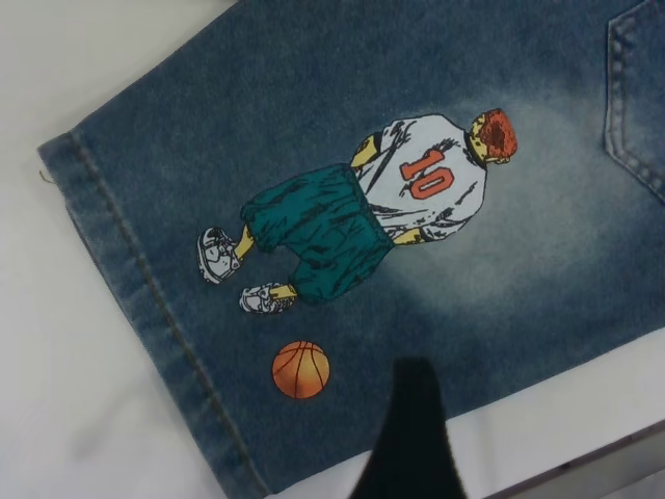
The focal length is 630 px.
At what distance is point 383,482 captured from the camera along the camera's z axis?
0.08m

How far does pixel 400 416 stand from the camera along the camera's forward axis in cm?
10.5

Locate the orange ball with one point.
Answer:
[301, 370]
